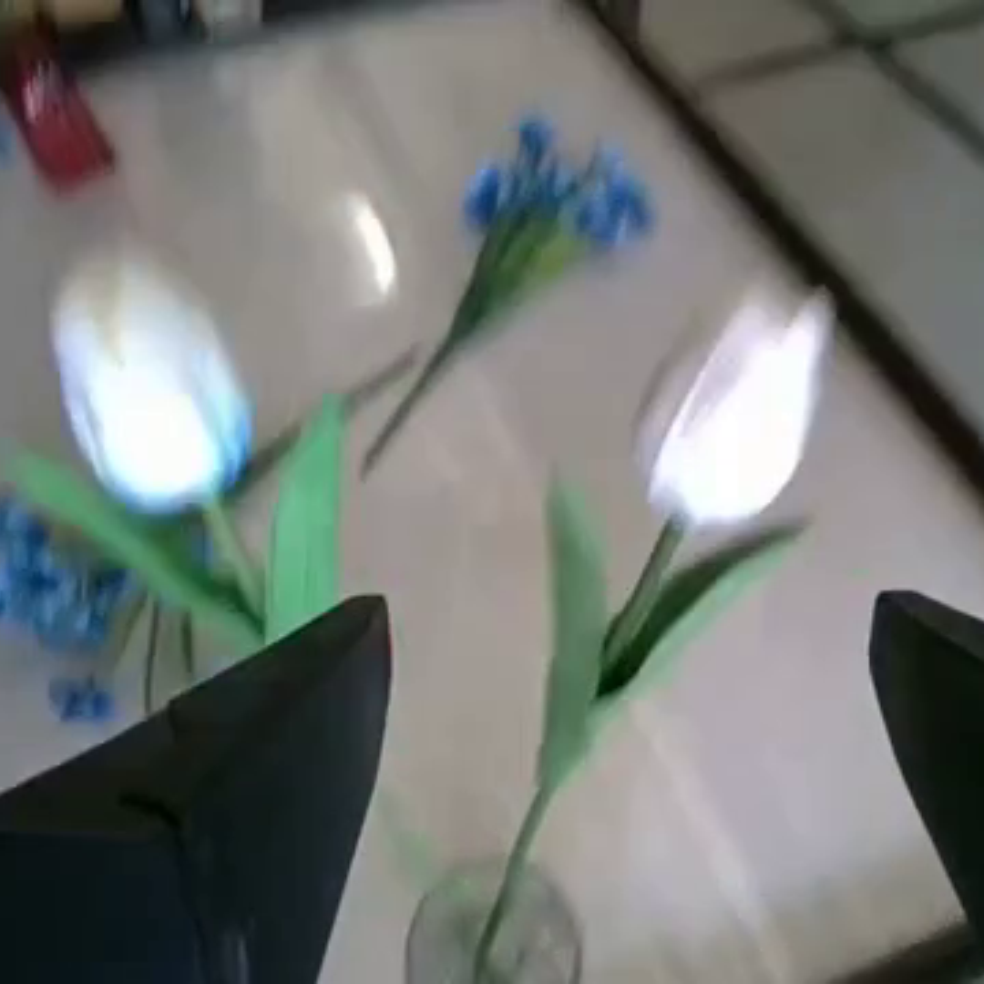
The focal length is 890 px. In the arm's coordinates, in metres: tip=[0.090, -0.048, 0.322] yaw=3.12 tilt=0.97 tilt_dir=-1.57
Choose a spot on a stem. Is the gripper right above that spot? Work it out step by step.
Stem: at (490, 930)
Where the gripper would land: (595, 971)
Offset right in the image: about -0.045 m
Offset up in the image: about 0.017 m
Image right, in the arm's axes = (cos(yaw), sin(yaw)) = (cos(3.12), sin(3.12)) = (-1.000, 0.022)
Image up, in the arm's axes = (-sin(yaw), cos(yaw)) = (-0.022, -1.000)
Move = offset right * image right + offset up * image up = -0.045 * (-1.000, 0.022) + 0.017 * (-0.022, -1.000) = (0.045, -0.018) m
New position = tip + move = (0.090, -0.048) + (0.045, -0.018) = (0.135, -0.066) m
Length of the move = sqrt(0.045^2 + (-0.018)^2) = 0.048 m
Lined up (within 0.02 m)? 0.048 >= 0.02, so no
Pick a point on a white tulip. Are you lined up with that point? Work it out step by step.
White tulip: at (733, 397)
Where the gripper would land: (595, 971)
Offset right in the image: about 0.025 m
Offset up in the image: about 0.061 m
Image right, in the arm's axes = (cos(yaw), sin(yaw)) = (cos(3.12), sin(3.12)) = (-1.000, 0.022)
Image up, in the arm's axes = (-sin(yaw), cos(yaw)) = (-0.022, -1.000)
Move = offset right * image right + offset up * image up = 0.025 * (-1.000, 0.022) + 0.061 * (-0.022, -1.000) = (-0.026, -0.060) m
New position = tip + move = (0.090, -0.048) + (-0.026, -0.060) = (0.064, -0.108) m
Length of the move = sqrt((-0.026)^2 + (-0.060)^2) = 0.065 m
Lined up (within 0.02 m)? 0.065 >= 0.02, so no
